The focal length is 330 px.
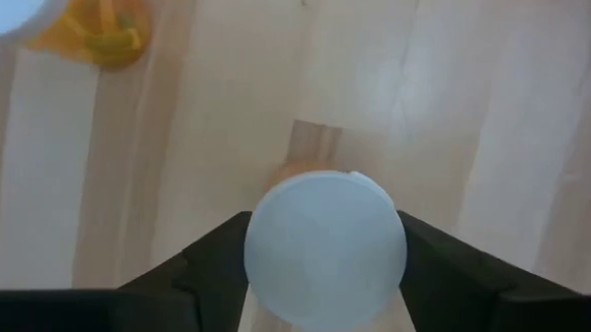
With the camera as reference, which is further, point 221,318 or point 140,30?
point 140,30

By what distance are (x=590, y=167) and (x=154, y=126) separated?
0.205 metres

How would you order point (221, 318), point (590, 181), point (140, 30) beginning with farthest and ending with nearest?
point (590, 181), point (140, 30), point (221, 318)

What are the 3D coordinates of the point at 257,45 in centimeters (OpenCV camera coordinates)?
(-1.7, -5.3, 14.5)

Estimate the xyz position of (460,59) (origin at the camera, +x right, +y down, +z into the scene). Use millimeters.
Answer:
(74, -48, 150)

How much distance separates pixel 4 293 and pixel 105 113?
0.129m

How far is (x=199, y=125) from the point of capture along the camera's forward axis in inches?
5.83

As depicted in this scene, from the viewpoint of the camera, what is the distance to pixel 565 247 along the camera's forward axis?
0.163 m

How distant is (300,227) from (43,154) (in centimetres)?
13.1

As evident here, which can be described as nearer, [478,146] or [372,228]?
[372,228]

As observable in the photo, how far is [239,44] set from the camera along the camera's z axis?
0.145 m

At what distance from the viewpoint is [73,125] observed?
0.145 metres

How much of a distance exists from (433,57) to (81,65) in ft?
0.515

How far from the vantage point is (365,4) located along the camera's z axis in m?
0.145

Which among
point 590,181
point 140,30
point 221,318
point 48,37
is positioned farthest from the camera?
point 590,181

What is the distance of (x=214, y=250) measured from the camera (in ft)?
0.245

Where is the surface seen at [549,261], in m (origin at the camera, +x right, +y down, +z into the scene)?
(0.125, 0.047, 0.163)

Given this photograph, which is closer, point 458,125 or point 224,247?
point 224,247

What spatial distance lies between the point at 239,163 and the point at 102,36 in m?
0.073

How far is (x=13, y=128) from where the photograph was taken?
14.4 centimetres

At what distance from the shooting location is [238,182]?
0.152 metres

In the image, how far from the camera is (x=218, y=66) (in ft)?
0.477
